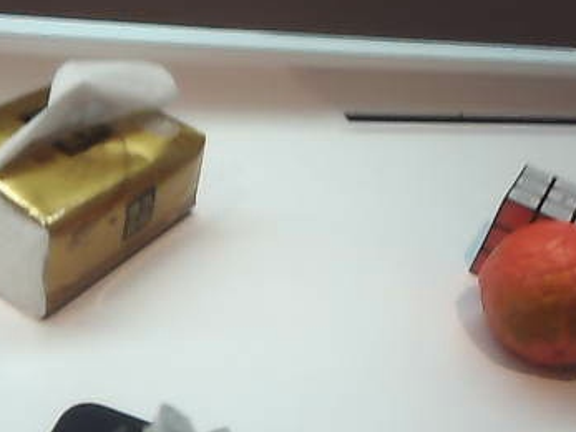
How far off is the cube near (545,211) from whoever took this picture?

About 44.9 cm.

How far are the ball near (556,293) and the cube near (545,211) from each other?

About 7.5 cm.

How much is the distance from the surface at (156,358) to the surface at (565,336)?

About 20.2 cm.

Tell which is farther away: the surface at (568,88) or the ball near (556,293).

The surface at (568,88).

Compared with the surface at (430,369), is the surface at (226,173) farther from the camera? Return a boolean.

True

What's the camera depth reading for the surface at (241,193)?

About 49.4 cm.

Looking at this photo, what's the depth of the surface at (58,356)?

About 34.3 cm.

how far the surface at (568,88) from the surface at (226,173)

About 44.8 cm.

